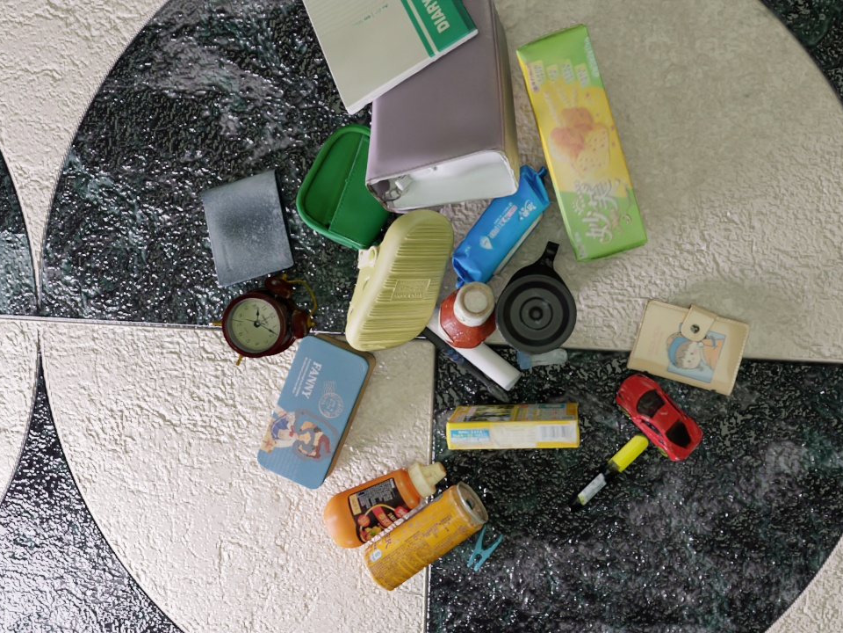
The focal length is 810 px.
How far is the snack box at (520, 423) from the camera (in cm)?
88.6
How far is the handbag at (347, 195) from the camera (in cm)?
89.5
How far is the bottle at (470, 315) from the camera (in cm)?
79.9
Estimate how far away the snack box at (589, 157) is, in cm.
80.6
